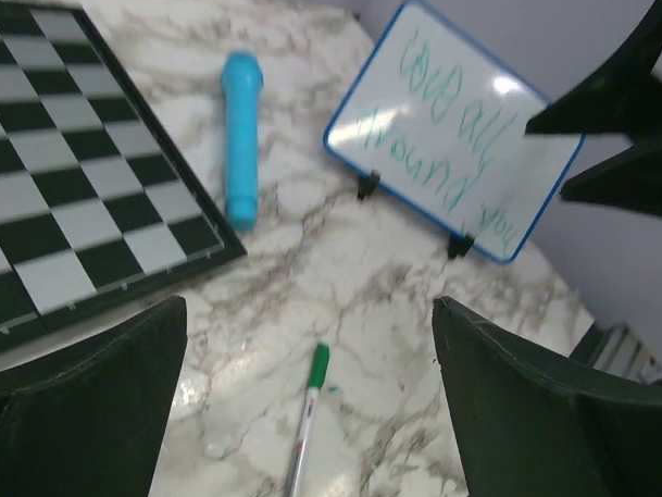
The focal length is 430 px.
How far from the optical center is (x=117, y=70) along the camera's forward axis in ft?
1.340

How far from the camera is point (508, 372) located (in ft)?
0.287

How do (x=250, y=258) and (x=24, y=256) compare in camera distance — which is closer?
(x=24, y=256)

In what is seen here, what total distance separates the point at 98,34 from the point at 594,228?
72.1cm

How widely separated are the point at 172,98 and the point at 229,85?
0.063 meters

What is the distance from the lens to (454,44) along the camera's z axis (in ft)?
1.703

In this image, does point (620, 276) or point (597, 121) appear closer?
point (597, 121)

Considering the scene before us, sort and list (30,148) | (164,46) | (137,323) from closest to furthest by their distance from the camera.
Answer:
(137,323), (30,148), (164,46)

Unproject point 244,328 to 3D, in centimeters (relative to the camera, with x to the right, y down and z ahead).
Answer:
(-7.3, 6.7, 35.3)

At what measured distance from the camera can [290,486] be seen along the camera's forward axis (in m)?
0.305

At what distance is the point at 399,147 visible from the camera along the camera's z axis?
520mm

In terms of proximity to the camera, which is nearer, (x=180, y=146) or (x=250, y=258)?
(x=250, y=258)

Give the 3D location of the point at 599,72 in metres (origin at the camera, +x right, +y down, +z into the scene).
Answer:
(0.202, -0.133, 0.320)

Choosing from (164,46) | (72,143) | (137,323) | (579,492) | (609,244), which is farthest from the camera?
(609,244)

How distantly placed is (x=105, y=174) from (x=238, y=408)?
213 millimetres

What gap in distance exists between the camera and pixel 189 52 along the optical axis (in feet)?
1.685

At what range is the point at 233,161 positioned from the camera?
41.3 centimetres

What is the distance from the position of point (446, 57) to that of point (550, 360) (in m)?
0.508

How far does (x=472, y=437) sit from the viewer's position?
0.355 ft

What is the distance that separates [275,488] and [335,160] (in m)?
0.377

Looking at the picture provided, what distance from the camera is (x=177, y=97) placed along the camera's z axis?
1.511 feet

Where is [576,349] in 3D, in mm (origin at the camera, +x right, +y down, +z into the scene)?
(346, 143, 595)

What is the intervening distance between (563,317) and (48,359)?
26.34 inches
